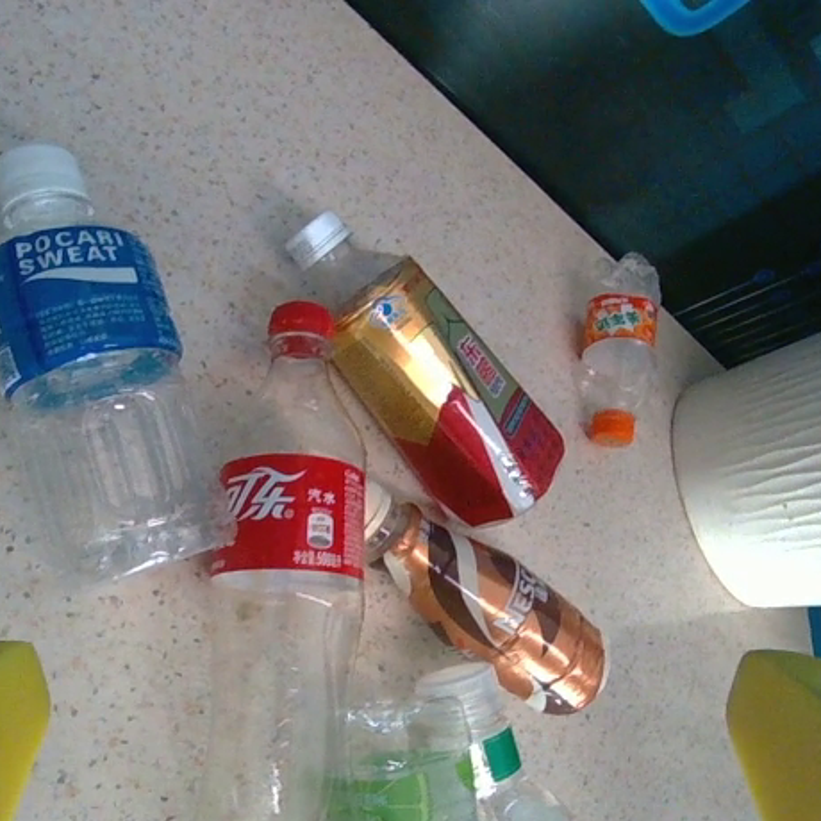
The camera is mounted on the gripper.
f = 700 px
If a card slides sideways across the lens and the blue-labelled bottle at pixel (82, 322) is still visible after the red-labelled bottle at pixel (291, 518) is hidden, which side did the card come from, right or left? right
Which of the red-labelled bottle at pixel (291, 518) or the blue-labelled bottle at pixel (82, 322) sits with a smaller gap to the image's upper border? the blue-labelled bottle
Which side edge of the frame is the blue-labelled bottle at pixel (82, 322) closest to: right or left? left
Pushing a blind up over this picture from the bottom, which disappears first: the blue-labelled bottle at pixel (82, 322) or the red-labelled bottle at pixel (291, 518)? the red-labelled bottle
